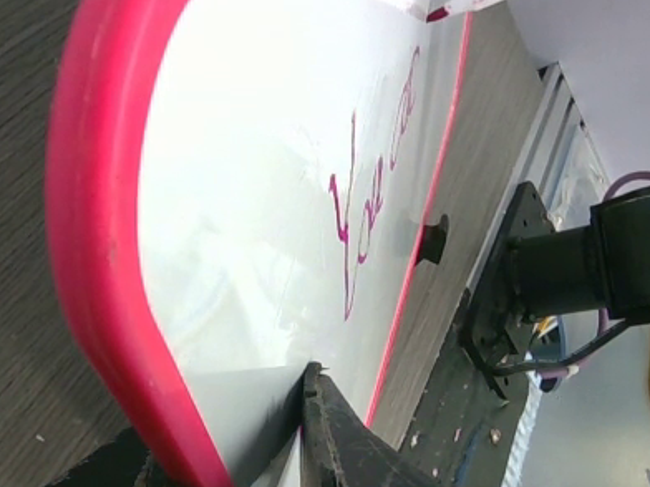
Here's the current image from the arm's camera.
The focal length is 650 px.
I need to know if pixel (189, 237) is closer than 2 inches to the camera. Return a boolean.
False

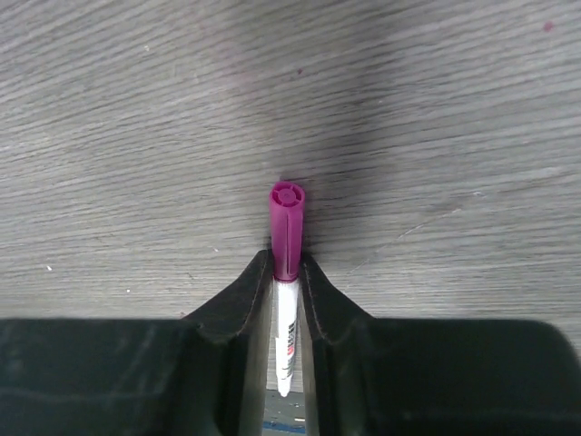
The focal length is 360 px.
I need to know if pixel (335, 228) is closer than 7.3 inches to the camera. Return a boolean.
True

